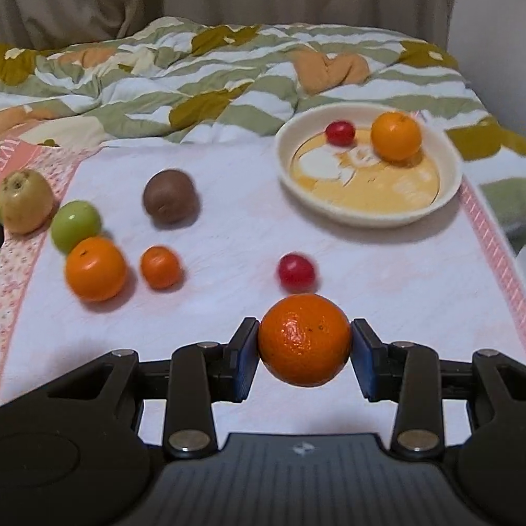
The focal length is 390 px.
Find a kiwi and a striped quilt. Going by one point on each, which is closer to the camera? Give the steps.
Kiwi: pixel (170, 197), depth ≈ 34.7 cm
Striped quilt: pixel (176, 82), depth ≈ 94.9 cm
Depths: 34.7 < 94.9
Closer: kiwi
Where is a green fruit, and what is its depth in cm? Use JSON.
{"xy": [77, 221], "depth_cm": 31.2}
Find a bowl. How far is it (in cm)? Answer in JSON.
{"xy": [312, 122], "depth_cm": 44.6}
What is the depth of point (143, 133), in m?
0.792
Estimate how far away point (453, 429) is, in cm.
23.5
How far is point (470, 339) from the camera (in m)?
0.288
